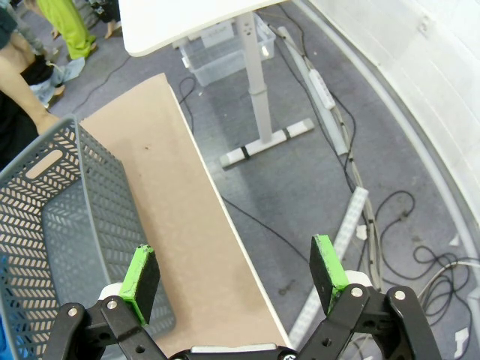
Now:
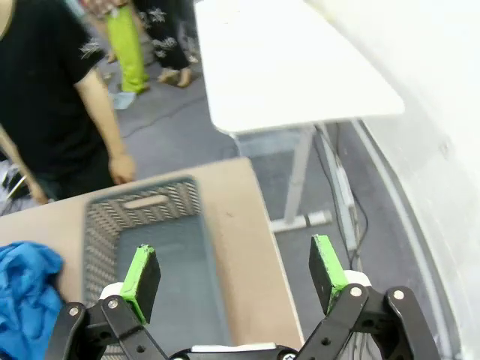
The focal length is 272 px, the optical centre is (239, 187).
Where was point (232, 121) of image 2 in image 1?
[142, 40]
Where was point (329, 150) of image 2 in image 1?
[296, 54]
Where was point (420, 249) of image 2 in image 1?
[419, 142]
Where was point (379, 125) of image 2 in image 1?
[345, 17]
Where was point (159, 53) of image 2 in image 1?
[99, 10]
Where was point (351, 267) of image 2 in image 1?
[346, 174]
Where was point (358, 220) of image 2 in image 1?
[344, 121]
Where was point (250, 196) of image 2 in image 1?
[167, 117]
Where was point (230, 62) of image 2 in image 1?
out of view
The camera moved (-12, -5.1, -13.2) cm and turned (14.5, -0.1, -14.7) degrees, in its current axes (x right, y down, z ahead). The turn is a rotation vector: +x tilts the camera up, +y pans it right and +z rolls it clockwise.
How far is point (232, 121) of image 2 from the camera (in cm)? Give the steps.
In image 1: (142, 40)
Lens distortion: too large to triangulate
Depth ≈ 71.0 cm
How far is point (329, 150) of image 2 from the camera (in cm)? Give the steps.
In image 1: (296, 54)
Lens distortion: too large to triangulate
Depth ≈ 178.5 cm
